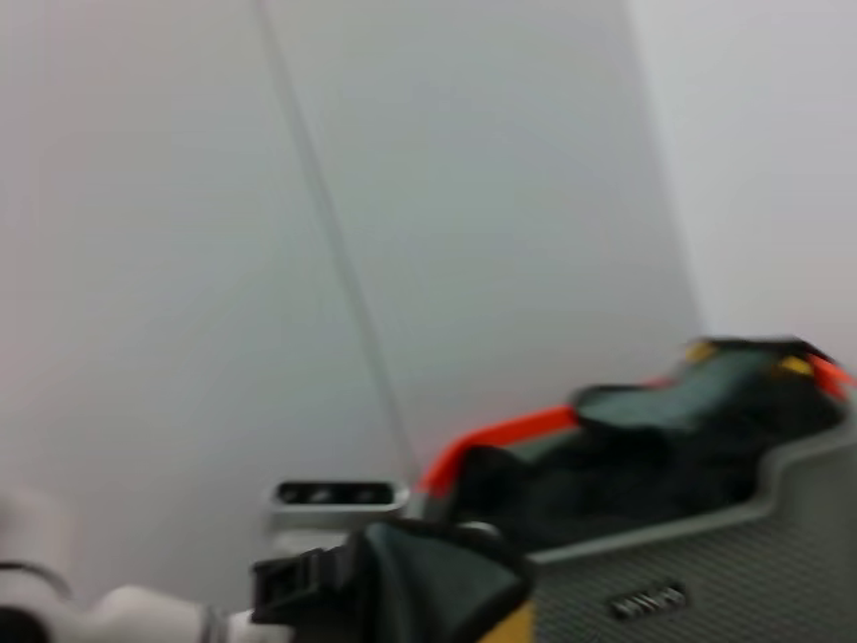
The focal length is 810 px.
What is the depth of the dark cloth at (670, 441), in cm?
73.3
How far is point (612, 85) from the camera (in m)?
0.92
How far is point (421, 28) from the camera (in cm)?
86.1
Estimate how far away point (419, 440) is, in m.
0.89
